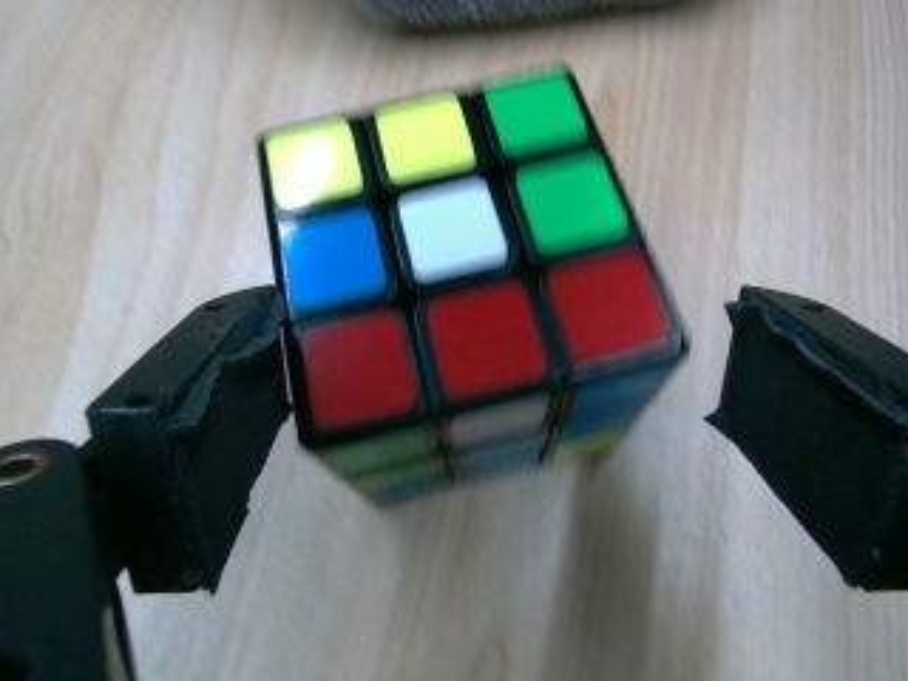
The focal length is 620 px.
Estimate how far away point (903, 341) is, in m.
0.143
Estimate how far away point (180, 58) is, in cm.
19.0
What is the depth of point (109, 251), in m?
0.162
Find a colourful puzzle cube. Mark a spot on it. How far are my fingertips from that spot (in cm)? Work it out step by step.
Where the fingertips would meet: pixel (517, 351), depth ≈ 11.2 cm
Colourful puzzle cube: pixel (486, 339), depth ≈ 8.0 cm
Ahead = object depth - fingertip depth = 8.0 - 11.2 = -3.2 cm
Right of the fingertips ≈ -0.7 cm
Down from the fingertips ≈ -0.2 cm
Straight-line distance = √(ahead² + right² + down²) = √((-3.2)² + (-0.7)² + (-0.2)²) = 3.3 cm
